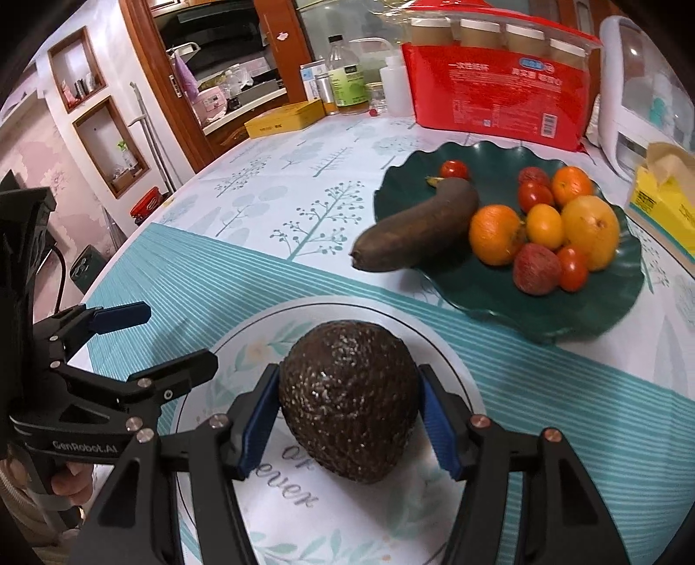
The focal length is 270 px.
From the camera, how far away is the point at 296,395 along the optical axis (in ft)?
0.299

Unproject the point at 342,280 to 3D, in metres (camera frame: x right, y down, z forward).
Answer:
(-0.004, -0.013, 0.192)

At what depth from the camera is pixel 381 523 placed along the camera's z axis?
94 millimetres

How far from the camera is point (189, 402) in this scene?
157mm

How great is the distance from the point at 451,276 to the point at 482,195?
115 millimetres

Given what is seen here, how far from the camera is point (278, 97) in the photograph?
1.297 metres

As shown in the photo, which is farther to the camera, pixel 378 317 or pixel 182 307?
pixel 182 307

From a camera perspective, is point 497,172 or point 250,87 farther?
point 250,87

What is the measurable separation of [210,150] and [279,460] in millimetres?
1393

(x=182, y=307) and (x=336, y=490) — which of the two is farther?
(x=182, y=307)

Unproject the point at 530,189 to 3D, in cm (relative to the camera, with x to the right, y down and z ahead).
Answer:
(14.7, -8.8, 16.4)

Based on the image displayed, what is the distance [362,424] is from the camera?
8.5 cm

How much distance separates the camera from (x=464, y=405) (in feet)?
0.276

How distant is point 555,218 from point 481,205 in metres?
0.074

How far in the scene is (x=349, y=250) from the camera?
0.689 ft

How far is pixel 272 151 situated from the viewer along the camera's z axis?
425mm

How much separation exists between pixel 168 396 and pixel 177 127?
1.355 metres

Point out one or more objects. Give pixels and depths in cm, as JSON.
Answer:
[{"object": "red package", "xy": [494, 105], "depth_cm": 25.9}, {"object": "brown overripe banana", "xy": [417, 228], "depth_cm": 13.4}, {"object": "dark green wavy-edged plate", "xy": [499, 295], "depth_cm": 14.5}]
